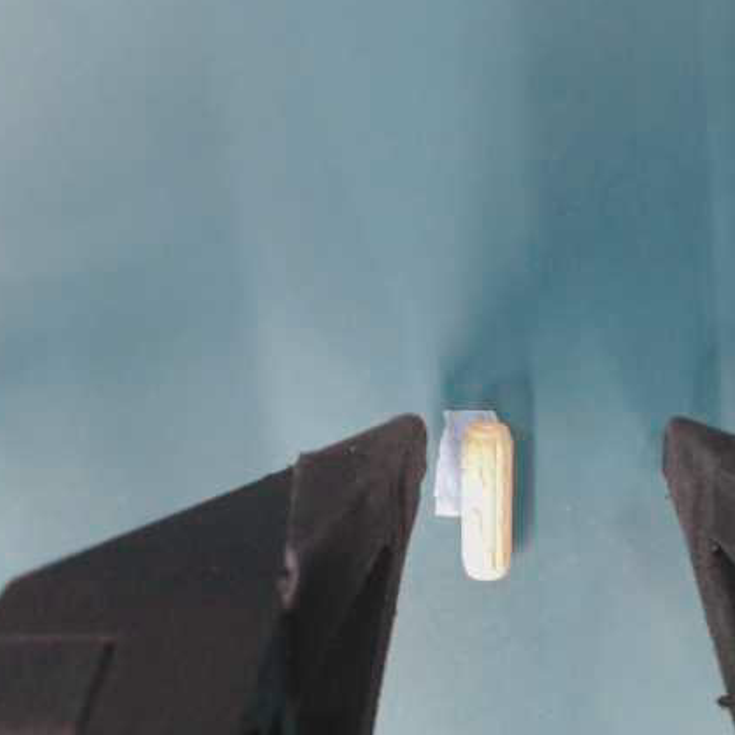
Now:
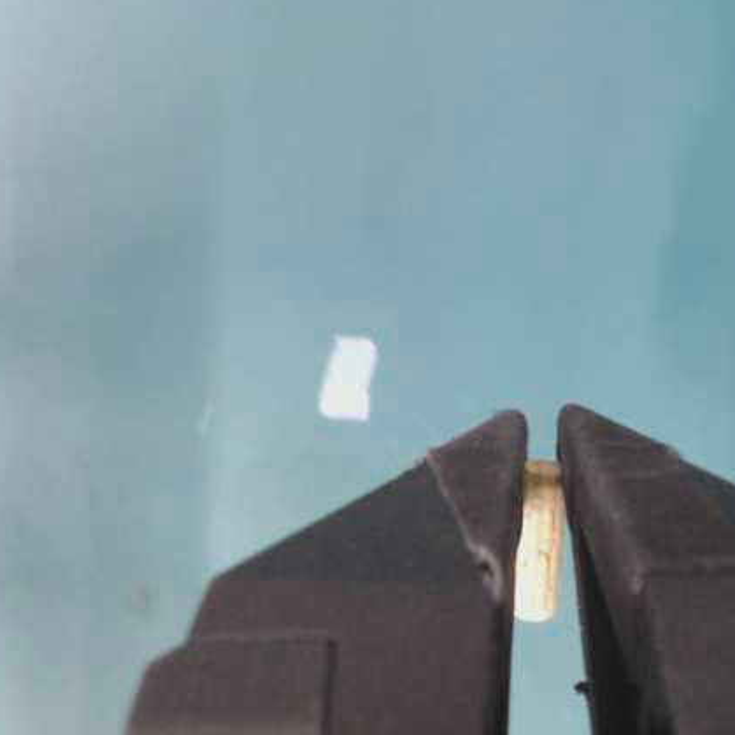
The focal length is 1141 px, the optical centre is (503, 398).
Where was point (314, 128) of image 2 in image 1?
[327, 76]
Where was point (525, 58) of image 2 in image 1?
out of view
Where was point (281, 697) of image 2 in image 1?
on the gripper
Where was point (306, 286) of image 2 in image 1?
[356, 331]
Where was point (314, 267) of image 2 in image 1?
[364, 300]
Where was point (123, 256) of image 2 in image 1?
[78, 320]
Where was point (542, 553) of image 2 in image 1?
moved
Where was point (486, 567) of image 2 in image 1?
on the gripper
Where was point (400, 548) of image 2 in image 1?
on the gripper
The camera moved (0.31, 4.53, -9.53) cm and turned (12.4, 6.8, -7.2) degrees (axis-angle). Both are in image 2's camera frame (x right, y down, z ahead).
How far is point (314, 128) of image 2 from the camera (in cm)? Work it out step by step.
Same point in image 1: (327, 76)
Lens distortion: small
Without the rotation = (327, 76) rotated by (-12.4, -6.8, 7.2) degrees = (221, 299)
Shift in y = 299 - 128 = 171 px
Pixels from centre = 299 - 398 = -99 px
Depth = (focal length * move down - pixels from centre * move ahead) / shift = (1141 * 4.53 - (-99) * (-9.53)) / 171 = (5168.73 - 943.47) / 171 = 4225.26 / 171 = 24.7 cm
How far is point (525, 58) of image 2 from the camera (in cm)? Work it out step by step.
Same point in image 1: out of view, so can't triangulate
Depth by eye ≈ 24.8 cm
